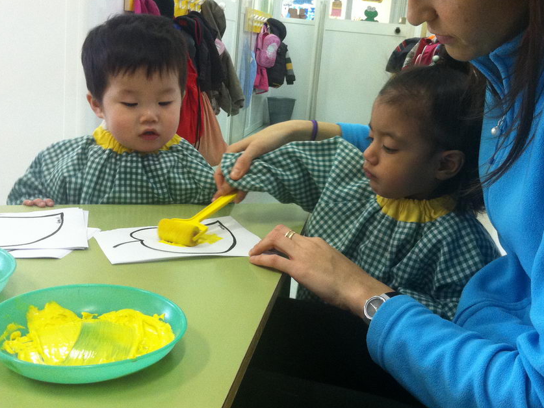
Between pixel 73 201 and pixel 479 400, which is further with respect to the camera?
pixel 73 201

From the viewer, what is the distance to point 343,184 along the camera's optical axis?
119 cm

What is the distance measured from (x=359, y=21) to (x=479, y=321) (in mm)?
5076

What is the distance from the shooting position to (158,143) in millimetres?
1339

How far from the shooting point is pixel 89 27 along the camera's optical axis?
6.73ft

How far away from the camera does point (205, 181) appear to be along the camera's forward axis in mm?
1334

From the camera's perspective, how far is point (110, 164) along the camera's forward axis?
1330 millimetres

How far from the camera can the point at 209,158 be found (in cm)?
261

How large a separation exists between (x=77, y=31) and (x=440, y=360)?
187 centimetres

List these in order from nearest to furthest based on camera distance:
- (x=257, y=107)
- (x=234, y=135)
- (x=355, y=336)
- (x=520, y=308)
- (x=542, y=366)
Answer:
(x=542, y=366) → (x=520, y=308) → (x=355, y=336) → (x=234, y=135) → (x=257, y=107)

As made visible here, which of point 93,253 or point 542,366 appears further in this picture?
point 93,253

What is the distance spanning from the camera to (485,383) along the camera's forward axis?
603 mm

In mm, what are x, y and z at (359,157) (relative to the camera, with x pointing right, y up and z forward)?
(183, 97, 1201)

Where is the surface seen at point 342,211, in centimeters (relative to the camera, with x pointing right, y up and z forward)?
(14, -2, 116)

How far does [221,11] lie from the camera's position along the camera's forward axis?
300cm

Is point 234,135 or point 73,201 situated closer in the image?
point 73,201

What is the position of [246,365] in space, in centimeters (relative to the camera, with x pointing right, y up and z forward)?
(-3, -17, 61)

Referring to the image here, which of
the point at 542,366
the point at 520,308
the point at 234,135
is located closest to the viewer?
the point at 542,366

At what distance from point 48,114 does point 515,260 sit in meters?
1.90

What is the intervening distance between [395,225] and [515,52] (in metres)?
0.49

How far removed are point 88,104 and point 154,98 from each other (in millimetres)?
933

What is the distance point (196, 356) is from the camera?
1.95 ft

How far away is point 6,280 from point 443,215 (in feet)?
2.44
